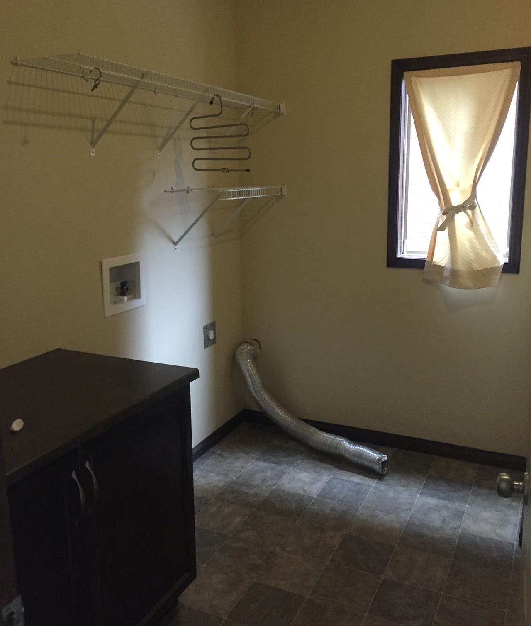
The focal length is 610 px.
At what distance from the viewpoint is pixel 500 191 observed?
113 inches

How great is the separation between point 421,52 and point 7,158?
1.95 meters

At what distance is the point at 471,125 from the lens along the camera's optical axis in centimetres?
277

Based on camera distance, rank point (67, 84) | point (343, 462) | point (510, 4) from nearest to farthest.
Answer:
1. point (67, 84)
2. point (510, 4)
3. point (343, 462)

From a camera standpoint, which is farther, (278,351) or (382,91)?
(278,351)

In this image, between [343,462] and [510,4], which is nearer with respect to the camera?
[510,4]

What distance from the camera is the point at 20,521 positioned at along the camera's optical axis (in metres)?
1.34

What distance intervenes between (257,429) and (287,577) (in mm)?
1347

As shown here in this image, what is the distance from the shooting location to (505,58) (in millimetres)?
2682

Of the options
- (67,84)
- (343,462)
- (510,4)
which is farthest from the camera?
(343,462)

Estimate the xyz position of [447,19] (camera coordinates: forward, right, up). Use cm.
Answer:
(277, 83, 134)

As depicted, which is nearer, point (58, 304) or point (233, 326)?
point (58, 304)

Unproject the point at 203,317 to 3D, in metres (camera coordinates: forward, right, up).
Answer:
(3.16, -0.33, -0.02)

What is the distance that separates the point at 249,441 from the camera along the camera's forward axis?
3.41 meters

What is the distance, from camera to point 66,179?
2.17 m

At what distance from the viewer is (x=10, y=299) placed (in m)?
1.97

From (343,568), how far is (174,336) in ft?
4.25

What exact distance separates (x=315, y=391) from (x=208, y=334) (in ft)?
2.34

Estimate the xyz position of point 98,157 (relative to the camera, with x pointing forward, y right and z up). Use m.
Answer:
(2.32, -0.64, 0.60)

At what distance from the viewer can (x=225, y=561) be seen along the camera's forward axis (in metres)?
2.36

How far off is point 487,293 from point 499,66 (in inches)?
40.6

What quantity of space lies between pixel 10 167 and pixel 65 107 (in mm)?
351

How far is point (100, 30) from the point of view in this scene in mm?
2270
